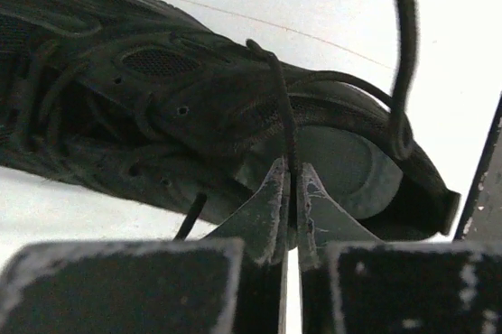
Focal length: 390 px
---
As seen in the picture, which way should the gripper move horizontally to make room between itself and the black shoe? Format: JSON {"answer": "right"}
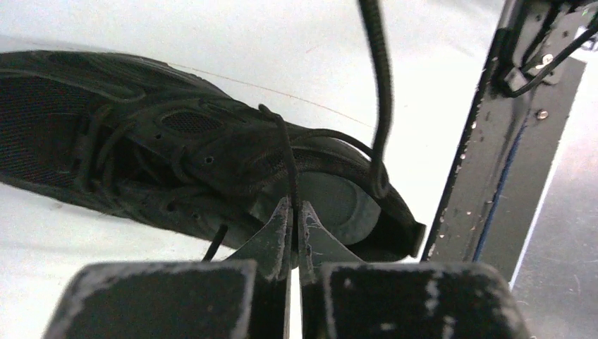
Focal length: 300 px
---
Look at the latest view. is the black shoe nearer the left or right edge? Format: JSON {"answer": "left"}
